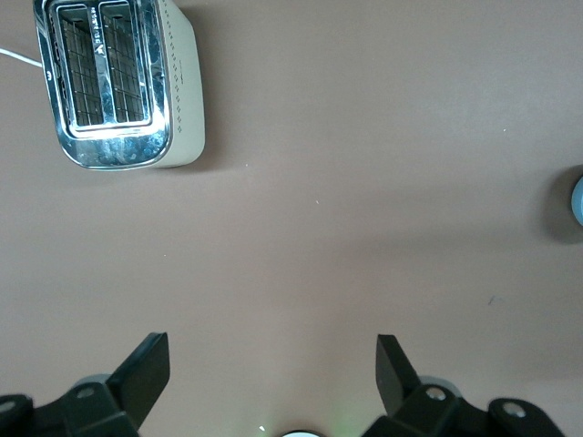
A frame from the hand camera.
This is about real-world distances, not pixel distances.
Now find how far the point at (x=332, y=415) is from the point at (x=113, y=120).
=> The point at (x=113, y=120) and the point at (x=332, y=415) are 0.659 m apart.
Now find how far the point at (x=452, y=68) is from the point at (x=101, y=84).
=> The point at (x=101, y=84) and the point at (x=452, y=68) are 0.536 m apart.
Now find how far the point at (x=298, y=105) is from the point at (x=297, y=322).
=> The point at (x=297, y=322) and the point at (x=298, y=105) are 0.400 m apart.
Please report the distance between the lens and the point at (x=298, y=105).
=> Looking through the camera, the point at (x=298, y=105) is about 0.606 m away.
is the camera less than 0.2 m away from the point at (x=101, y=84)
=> no
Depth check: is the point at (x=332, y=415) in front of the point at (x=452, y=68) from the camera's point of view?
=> no
